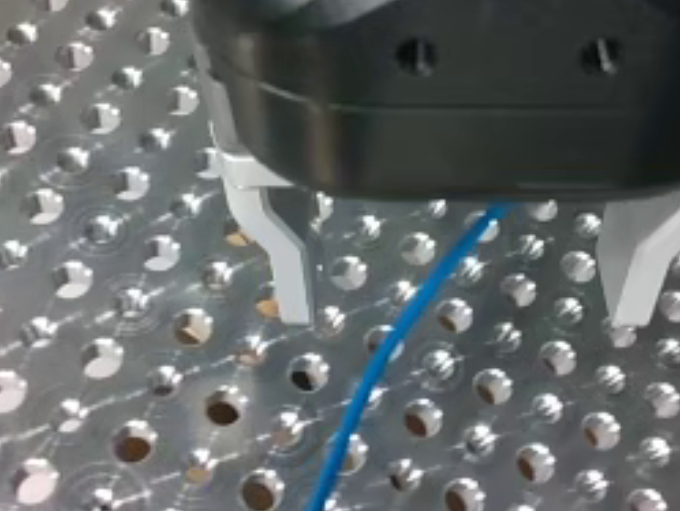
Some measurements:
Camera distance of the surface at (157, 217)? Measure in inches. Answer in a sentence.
From where the picture was taken, the surface at (157, 217) is about 8.0 inches away.
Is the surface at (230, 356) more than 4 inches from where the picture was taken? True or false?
True
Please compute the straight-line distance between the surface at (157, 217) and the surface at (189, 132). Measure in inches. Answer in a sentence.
The real-world distance between the surface at (157, 217) and the surface at (189, 132) is approximately 1.0 inches.
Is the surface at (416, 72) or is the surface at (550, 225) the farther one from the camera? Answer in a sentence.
Between the surface at (416, 72) and the surface at (550, 225), the more distant from the lens is the surface at (550, 225).
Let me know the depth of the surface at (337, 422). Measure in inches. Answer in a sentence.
From where the picture was taken, the surface at (337, 422) is about 7.4 inches away.
